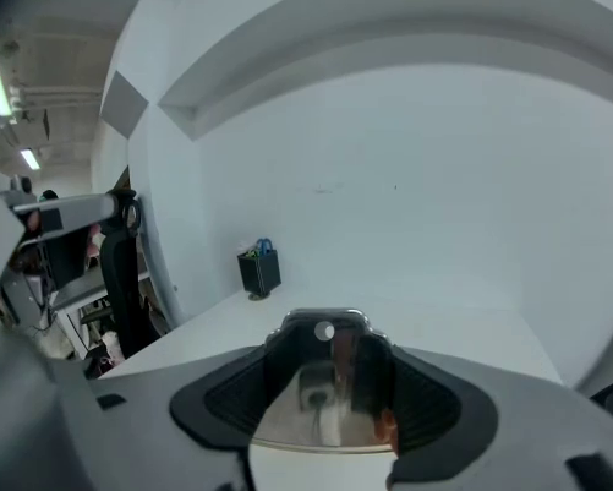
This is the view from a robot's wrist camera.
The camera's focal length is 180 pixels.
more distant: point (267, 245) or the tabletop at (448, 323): point (267, 245)
